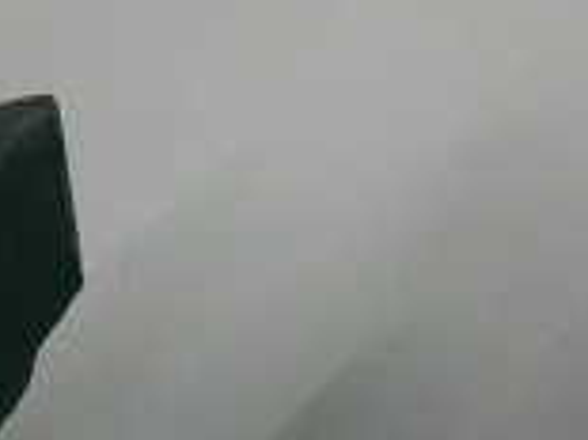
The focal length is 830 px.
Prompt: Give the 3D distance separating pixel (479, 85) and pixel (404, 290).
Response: 43 millimetres

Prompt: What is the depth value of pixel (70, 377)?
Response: 133 millimetres

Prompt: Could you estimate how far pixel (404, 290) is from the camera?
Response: 128 millimetres

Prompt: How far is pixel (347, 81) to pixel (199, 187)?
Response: 34 millimetres

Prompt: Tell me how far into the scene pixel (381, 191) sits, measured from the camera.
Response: 139 millimetres

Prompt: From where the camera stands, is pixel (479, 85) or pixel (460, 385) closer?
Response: Pixel (460, 385)

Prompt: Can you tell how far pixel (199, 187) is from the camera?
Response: 148 millimetres

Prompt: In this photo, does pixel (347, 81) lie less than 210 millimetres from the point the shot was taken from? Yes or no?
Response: Yes

